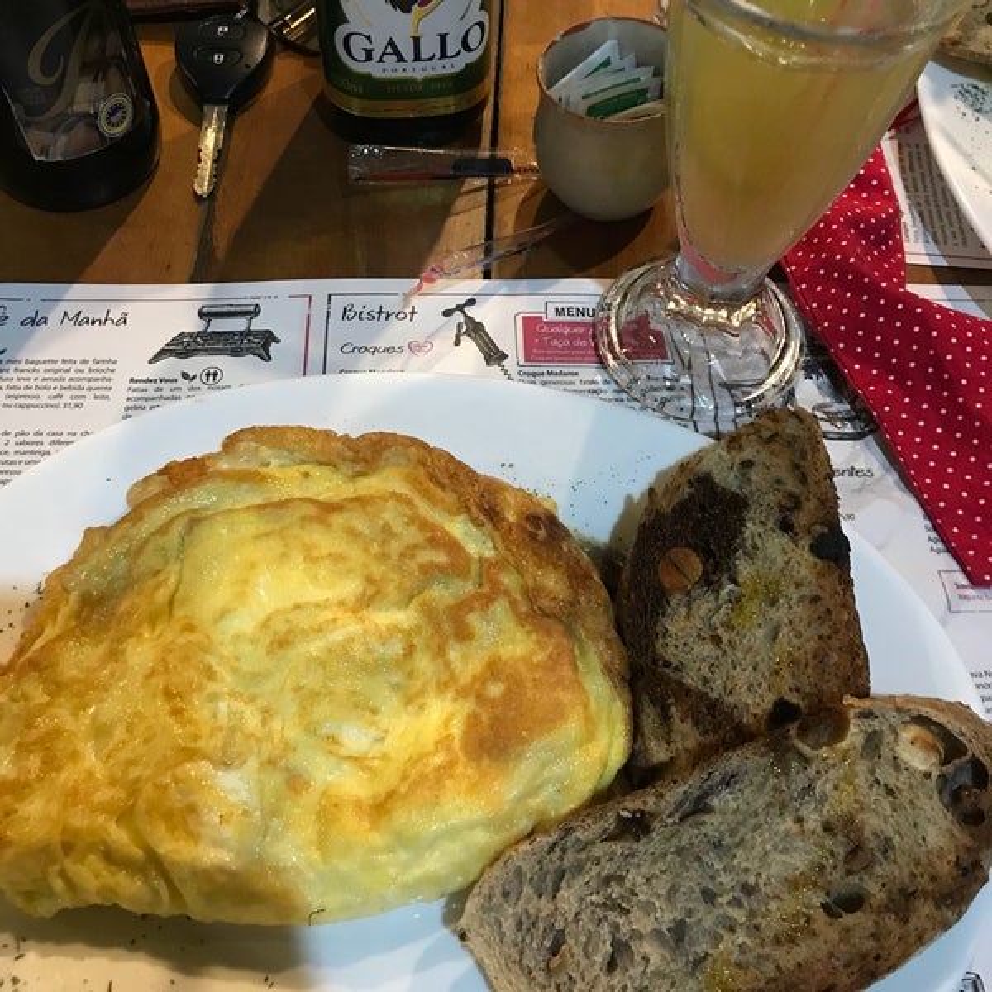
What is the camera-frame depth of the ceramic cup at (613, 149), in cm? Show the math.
Edge pixels: (598, 17), (601, 221)
Physical span across the view ≈ 6.9 cm
Span in pixels = sqrt((601 - 598)^2 + (221 - 17)^2) = 204 px
Focal length ≈ 1160 px
Distance from the camera = focal length * physical span / span in pixels = 1160 * 6.9 / 204 = 39.2 cm
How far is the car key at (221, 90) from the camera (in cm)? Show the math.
Edge pixels: (184, 24), (208, 198)
Physical span across the view ≈ 6.9 cm
Span in pixels = sqrt((208 - 184)^2 + (198 - 24)^2) = 176 px
Distance from the camera = focal length * physical span / span in pixels = 1160 * 6.9 / 176 = 45.5 cm
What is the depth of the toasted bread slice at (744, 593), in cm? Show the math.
Edge pixels: (753, 418), (751, 740)
Physical span across the view ≈ 8.2 cm
Span in pixels = sqrt((753 - 751)^2 + (740 - 418)^2) = 322 px
Distance from the camera = focal length * physical span / span in pixels = 1160 * 8.2 / 322 = 29.5 cm
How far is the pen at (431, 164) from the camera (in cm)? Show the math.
Edge pixels: (347, 164), (537, 164)
Physical span across the view ≈ 7.2 cm
Span in pixels = 537 - 347 = 190 px
Distance from the camera = focal length * physical span / span in pixels = 1160 * 7.2 / 190 = 44.0 cm
